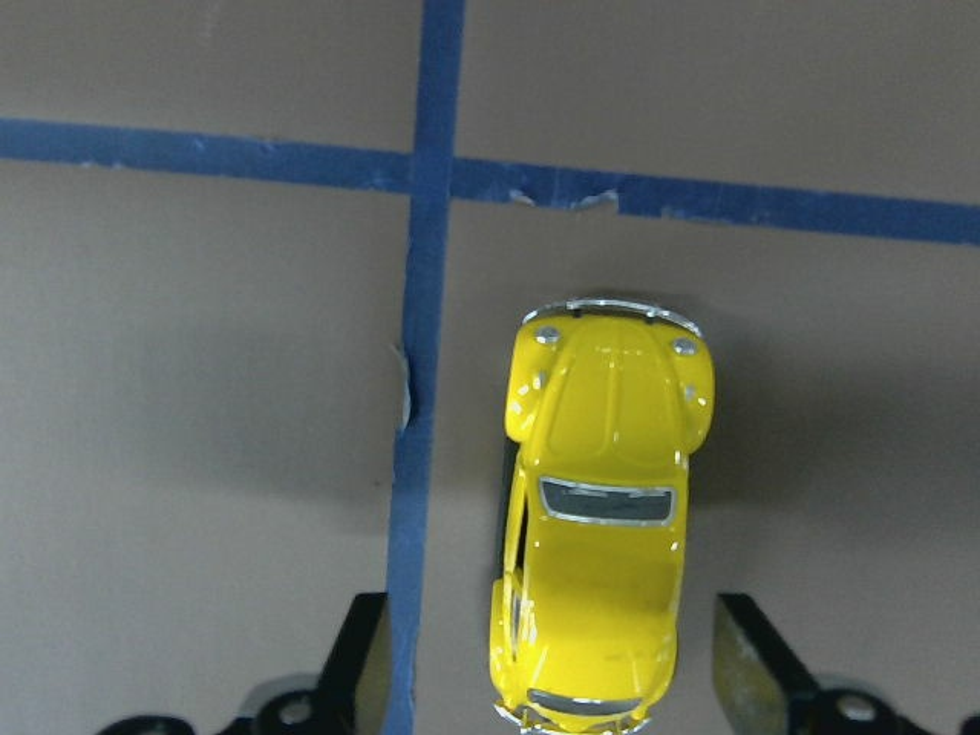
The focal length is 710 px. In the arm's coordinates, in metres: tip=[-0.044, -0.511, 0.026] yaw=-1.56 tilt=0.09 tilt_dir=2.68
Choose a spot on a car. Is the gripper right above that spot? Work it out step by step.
Car: at (610, 389)
Spot straight below the gripper: (549, 624)
Error right in the picture ≈ 0.015 m
Error up in the picture ≈ 0.052 m
Picture right, in the arm's axes = (cos(yaw), sin(yaw)) = (cos(-1.56), sin(-1.56)) = (0.011, -1.000)
Picture up, in the arm's axes = (-sin(yaw), cos(yaw)) = (1.000, 0.011)
Move = error right × picture right + error up × picture up = 0.015 × (0.011, -1.000) + 0.052 × (1.000, 0.011) = (0.052, -0.014) m
New position = tip + move = (-0.044, -0.511) + (0.052, -0.014) = (0.008, -0.525) m
Length of the move = √(0.052² + (-0.014)²) = 0.054 m
Lined up (within 0.02 m)? 0.054 ≥ 0.02, so no
